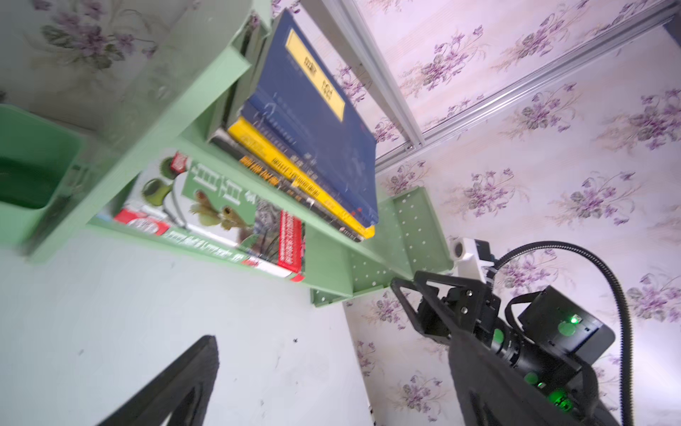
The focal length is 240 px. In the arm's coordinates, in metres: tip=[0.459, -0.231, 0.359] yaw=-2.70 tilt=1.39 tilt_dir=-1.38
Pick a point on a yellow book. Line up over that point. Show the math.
Yellow book: at (244, 134)
Spot straight below the gripper: (57, 419)
Error right in the picture ≈ -0.054 m (measured in the arm's xy plane; from this camera angle, the point appears right of the landing spot)
Error up in the picture ≈ 0.126 m
Picture right, in the arm's axes = (cos(yaw), sin(yaw)) = (cos(-2.70), sin(-2.70)) = (-0.904, -0.427)
Picture up, in the arm's axes = (-sin(yaw), cos(yaw)) = (0.427, -0.904)
Move = error right × picture right + error up × picture up = -0.054 × (-0.904, -0.427) + 0.126 × (0.427, -0.904) = (0.103, -0.091) m
New position = tip + move = (0.459, -0.231) + (0.103, -0.091) = (0.562, -0.322) m
Distance to move = √(0.103² + (-0.091)²) = 0.137 m
Already lined up (within 0.02 m)? 0.137 ≥ 0.02, so no
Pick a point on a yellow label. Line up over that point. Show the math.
Yellow label: at (296, 48)
Spot straight below the gripper: (57, 419)
Error right in the picture ≈ -0.059 m (measured in the arm's xy plane; from this camera angle, the point appears right of the landing spot)
Error up in the picture ≈ 0.230 m
Picture right, in the arm's axes = (cos(yaw), sin(yaw)) = (cos(-2.70), sin(-2.70)) = (-0.904, -0.427)
Picture up, in the arm's axes = (-sin(yaw), cos(yaw)) = (0.427, -0.904)
Move = error right × picture right + error up × picture up = -0.059 × (-0.904, -0.427) + 0.230 × (0.427, -0.904) = (0.152, -0.183) m
New position = tip + move = (0.459, -0.231) + (0.152, -0.183) = (0.611, -0.414) m
Distance to move = √(0.152² + (-0.183)²) = 0.238 m
Already lined up (within 0.02 m)? 0.238 ≥ 0.02, so no
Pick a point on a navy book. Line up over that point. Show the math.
Navy book: at (299, 98)
Spot straight below the gripper: (57, 419)
Error right in the picture ≈ -0.037 m (measured in the arm's xy plane; from this camera angle, the point appears right of the landing spot)
Error up in the picture ≈ 0.178 m
Picture right, in the arm's axes = (cos(yaw), sin(yaw)) = (cos(-2.70), sin(-2.70)) = (-0.904, -0.427)
Picture up, in the arm's axes = (-sin(yaw), cos(yaw)) = (0.427, -0.904)
Move = error right × picture right + error up × picture up = -0.037 × (-0.904, -0.427) + 0.178 × (0.427, -0.904) = (0.109, -0.145) m
New position = tip + move = (0.459, -0.231) + (0.109, -0.145) = (0.568, -0.376) m
Distance to move = √(0.109² + (-0.145)²) = 0.181 m
Already lined up (within 0.02 m)? 0.181 ≥ 0.02, so no
